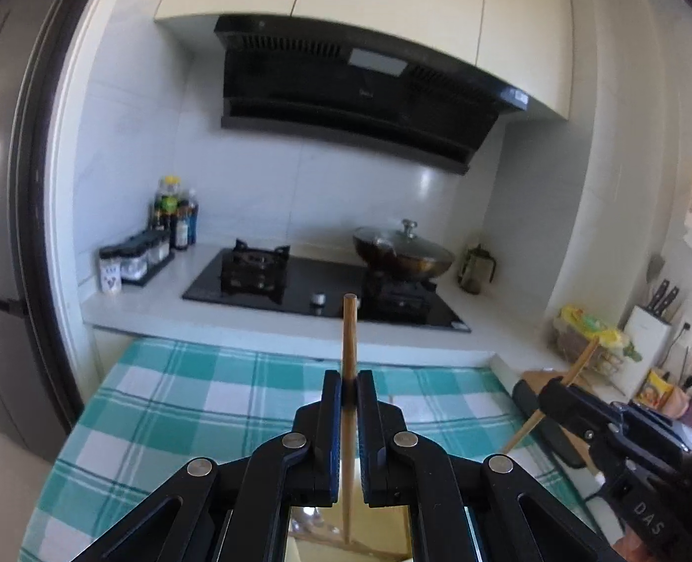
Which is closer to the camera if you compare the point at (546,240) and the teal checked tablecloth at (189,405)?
the teal checked tablecloth at (189,405)
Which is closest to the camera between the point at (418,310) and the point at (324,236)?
the point at (418,310)
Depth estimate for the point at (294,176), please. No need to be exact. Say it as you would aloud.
one hundred six centimetres
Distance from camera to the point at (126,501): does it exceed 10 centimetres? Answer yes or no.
yes
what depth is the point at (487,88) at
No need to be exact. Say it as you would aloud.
sixty-eight centimetres
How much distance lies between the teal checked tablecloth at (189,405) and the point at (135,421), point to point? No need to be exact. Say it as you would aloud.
ten centimetres
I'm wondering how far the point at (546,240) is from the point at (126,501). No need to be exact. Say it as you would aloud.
one hundred eighteen centimetres
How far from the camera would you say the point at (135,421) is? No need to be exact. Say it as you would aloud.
thirty-six centimetres
